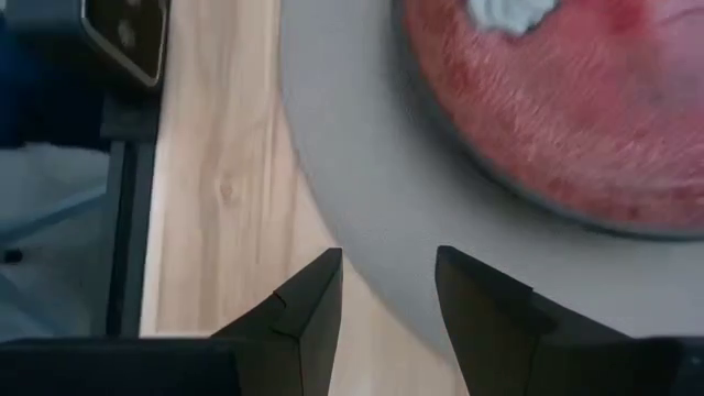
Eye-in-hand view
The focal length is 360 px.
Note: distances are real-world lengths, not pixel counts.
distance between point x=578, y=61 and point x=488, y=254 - 10.2 cm
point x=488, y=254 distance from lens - 15.9 cm
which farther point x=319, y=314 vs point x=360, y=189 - point x=360, y=189
